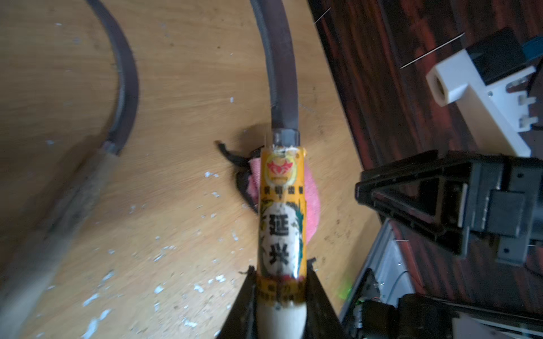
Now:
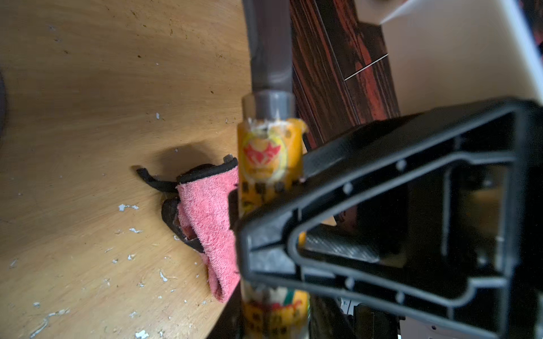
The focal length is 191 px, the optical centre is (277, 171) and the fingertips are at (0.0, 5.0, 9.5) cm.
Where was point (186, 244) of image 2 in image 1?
[251, 213]
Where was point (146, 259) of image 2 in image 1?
[224, 219]
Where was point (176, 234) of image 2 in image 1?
[246, 201]
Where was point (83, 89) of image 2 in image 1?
[182, 75]
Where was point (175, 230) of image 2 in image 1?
[247, 198]
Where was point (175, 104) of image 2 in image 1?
[245, 90]
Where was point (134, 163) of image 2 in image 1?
[216, 139]
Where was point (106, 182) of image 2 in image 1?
[197, 152]
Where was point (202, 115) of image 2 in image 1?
[265, 100]
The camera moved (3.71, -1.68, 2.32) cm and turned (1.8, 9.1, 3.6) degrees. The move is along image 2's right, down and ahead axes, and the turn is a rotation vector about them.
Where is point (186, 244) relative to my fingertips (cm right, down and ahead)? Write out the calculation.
In image 1: (251, 213)
Lens distortion: small
Without the rotation = (251, 213) rotated by (-1.8, -9.1, -3.6) degrees = (222, 224)
Disparity in x = 222 - 186 = 36 px
Pixels from centre = 222 - 277 = -55 px
Depth = (focal length * move right - pixels from centre * move ahead) / disparity = (191 * 3.71 - (-55) * 2.32) / 36 = (708.61 - (-127.6)) / 36 = 836.21 / 36 = 23.2 cm
Right of the camera: about -11.2 cm
Down from the camera: about 8.4 cm
From the fingertips = (right, down, depth) - fingertips = (-11.2, 8.4, 23.2) - (0.0, 5.0, 9.5) = (-11.2, 3.4, 13.7) cm
Between the fingers? no
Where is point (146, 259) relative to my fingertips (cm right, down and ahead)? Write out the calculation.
In image 1: (224, 219)
Lens distortion: small
Without the rotation = (224, 219) rotated by (-1.8, -9.1, -3.6) degrees = (193, 233)
Disparity in x = 193 - 146 = 47 px
Pixels from centre = 193 - 277 = -84 px
Depth = (focal length * move right - pixels from centre * move ahead) / disparity = (191 * 3.71 - (-84) * 2.32) / 47 = (708.61 - (-194.88)) / 47 = 903.49 / 47 = 19.2 cm
Right of the camera: about -13.3 cm
Down from the camera: about 8.3 cm
From the fingertips = (right, down, depth) - fingertips = (-13.3, 8.3, 19.2) - (0.0, 5.0, 9.5) = (-13.3, 3.3, 9.7) cm
Between the fingers? no
